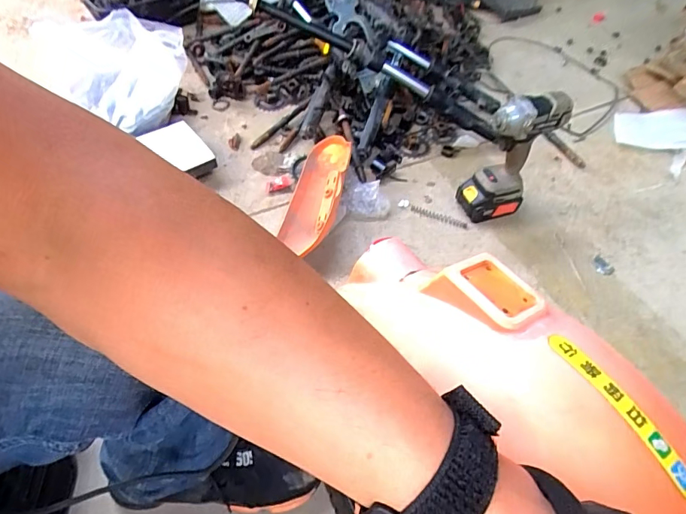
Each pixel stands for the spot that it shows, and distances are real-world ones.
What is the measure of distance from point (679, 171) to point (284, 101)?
0.94 metres

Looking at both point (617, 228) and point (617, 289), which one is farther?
point (617, 228)

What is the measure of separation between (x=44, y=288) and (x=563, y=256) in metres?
0.88

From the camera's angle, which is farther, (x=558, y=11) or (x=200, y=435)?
(x=558, y=11)

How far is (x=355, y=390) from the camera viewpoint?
156 millimetres

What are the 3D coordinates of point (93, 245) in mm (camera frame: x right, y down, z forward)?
(-83, -4, 143)

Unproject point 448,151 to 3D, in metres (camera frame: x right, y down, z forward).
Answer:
(0.241, -0.242, 1.010)

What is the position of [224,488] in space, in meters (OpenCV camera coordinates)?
(-0.140, 0.274, 0.512)

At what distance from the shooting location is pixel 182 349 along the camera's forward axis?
14.9 centimetres

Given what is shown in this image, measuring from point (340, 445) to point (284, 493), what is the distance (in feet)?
1.45

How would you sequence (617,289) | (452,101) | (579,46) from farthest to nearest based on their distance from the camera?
1. (579,46)
2. (452,101)
3. (617,289)

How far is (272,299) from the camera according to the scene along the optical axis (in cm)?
15.3

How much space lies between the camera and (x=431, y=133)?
3.464 feet

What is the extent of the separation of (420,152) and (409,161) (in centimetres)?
3.7

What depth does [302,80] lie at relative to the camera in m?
1.12

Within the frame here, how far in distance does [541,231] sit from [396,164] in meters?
0.33

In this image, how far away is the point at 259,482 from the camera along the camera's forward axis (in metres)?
0.53

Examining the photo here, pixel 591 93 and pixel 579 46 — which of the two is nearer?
pixel 591 93

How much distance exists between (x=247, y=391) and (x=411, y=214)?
2.535 feet

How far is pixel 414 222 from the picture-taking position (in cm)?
88.7

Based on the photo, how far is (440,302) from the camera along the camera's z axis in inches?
12.54

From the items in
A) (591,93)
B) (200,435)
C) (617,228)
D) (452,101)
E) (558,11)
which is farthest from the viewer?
(558,11)

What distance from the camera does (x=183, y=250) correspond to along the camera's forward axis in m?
0.14
